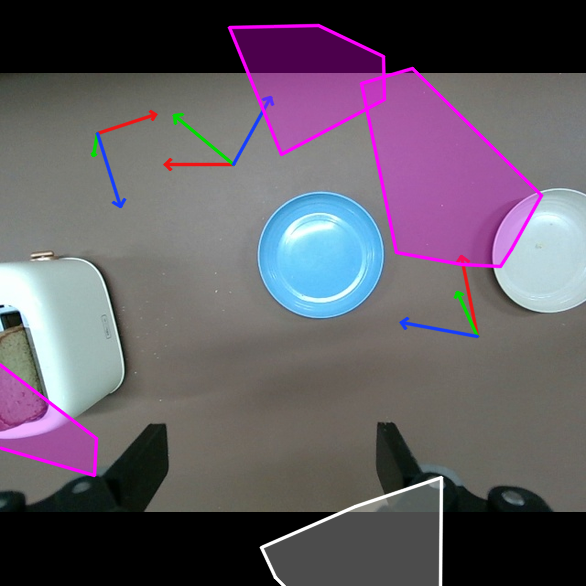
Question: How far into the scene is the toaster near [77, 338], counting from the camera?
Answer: 47.6 cm

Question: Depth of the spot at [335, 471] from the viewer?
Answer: 62.5 cm

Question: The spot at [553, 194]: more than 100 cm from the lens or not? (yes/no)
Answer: no

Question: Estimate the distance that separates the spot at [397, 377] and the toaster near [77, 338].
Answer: 49.3 cm

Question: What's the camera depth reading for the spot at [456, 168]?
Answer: 56.7 cm

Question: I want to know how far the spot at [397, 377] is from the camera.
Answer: 60.7 cm

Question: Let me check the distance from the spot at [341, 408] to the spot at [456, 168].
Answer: 44.0 cm

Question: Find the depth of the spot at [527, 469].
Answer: 62.9 cm

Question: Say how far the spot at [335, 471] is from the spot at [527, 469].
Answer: 34.6 cm

